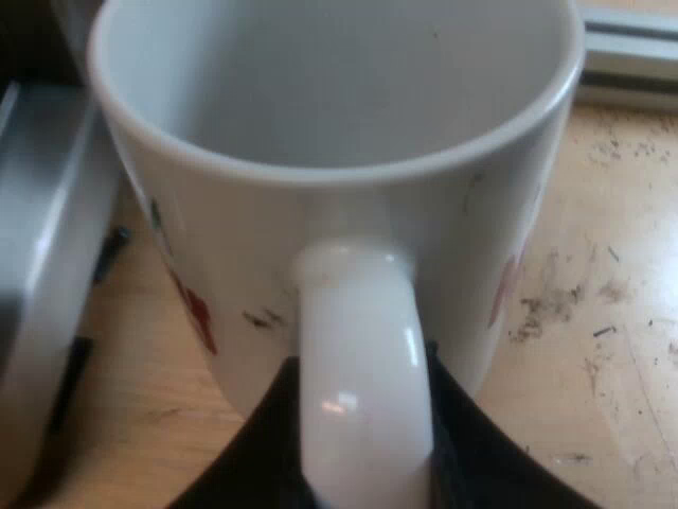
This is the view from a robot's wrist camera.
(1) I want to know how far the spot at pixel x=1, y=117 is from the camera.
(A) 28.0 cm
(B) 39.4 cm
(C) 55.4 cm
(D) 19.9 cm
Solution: D
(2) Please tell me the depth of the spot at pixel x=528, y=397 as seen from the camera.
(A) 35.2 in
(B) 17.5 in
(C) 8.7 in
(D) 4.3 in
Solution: C
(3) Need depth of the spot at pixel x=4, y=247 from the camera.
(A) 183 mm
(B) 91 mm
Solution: A
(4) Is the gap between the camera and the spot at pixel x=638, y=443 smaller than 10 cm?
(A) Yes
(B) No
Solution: B
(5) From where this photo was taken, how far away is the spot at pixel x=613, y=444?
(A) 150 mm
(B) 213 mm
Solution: B
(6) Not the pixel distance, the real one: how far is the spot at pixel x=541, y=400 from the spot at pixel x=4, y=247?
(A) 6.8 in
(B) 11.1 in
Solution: A
